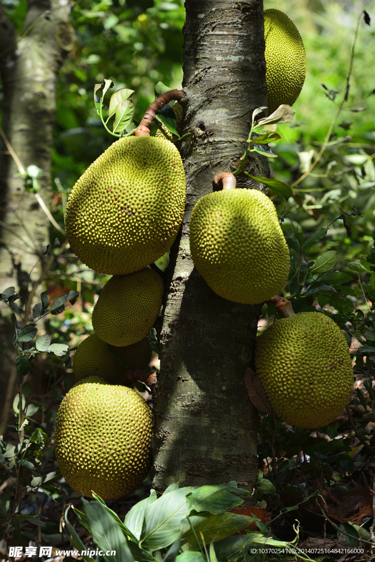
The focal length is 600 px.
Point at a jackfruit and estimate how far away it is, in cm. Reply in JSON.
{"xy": [127, 206], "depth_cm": 135.5}
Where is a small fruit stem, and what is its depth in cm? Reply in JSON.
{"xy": [155, 108], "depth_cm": 155.3}
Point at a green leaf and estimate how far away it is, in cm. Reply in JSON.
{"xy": [211, 527], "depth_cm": 116.5}
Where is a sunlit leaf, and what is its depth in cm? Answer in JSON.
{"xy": [274, 185], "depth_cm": 143.8}
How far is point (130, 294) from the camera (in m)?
1.479
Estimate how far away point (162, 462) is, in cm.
137.0
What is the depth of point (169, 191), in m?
1.409
